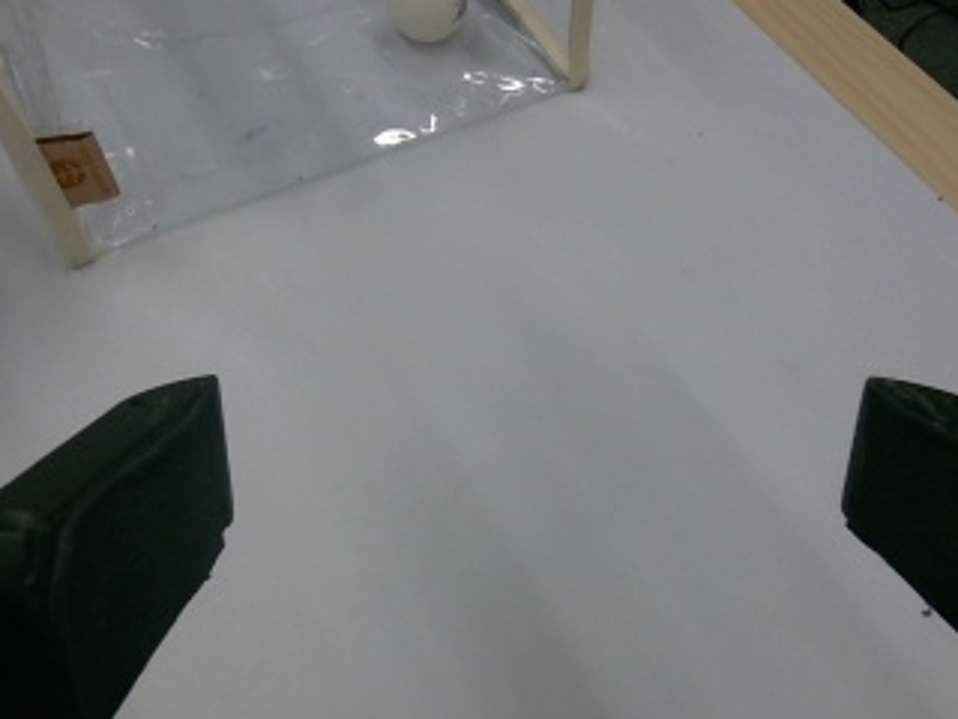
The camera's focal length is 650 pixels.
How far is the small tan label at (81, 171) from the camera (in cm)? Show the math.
True span ≈ 2.6 cm
Opposite edges: (64, 137), (96, 201)
Span in pixels = √((96 − 64)² + (201 − 137)²) = 72 px
Distance from the camera = focal length × true span / span in pixels = 650 × 2.6 / 72 = 23.5 cm
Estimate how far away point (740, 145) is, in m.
0.321
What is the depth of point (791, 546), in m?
0.233
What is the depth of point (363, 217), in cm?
28.1
